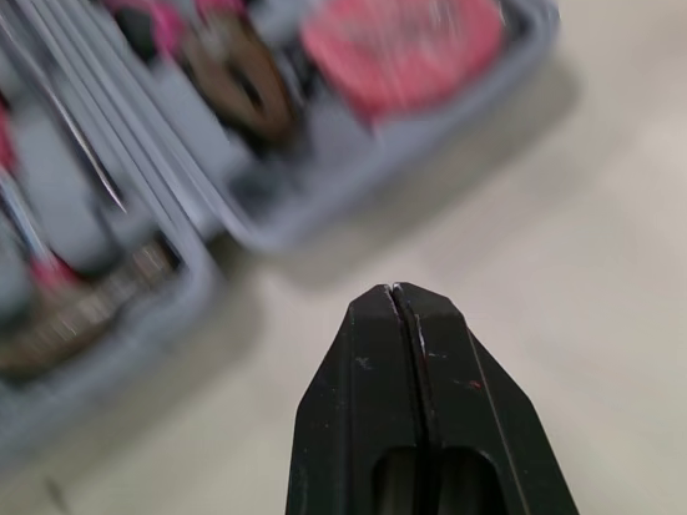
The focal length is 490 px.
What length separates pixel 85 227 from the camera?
0.511 feet

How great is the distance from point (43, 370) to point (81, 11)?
14.3cm

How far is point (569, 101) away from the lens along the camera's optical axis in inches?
5.80

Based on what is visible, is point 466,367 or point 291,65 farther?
point 291,65

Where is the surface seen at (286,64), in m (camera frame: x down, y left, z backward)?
(-0.065, 0.019, -0.164)

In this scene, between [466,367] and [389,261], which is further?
[389,261]

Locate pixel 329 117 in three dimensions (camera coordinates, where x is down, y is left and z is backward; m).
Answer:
(-0.044, 0.004, -0.154)

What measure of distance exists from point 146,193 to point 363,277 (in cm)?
7.4

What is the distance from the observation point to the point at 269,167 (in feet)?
0.50

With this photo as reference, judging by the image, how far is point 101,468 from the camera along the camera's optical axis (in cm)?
13.8

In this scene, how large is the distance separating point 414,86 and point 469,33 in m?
0.02

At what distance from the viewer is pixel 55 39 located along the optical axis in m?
0.20

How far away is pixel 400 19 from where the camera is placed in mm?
155

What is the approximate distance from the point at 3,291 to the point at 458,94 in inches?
6.12

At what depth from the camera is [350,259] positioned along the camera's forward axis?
145 millimetres

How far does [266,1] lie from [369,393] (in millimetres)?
160

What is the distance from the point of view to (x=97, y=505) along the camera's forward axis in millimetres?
135

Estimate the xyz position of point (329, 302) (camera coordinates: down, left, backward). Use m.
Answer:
(0.013, 0.004, -0.142)

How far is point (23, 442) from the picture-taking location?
0.437ft

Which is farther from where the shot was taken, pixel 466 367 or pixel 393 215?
pixel 393 215

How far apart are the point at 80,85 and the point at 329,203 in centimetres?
11.5
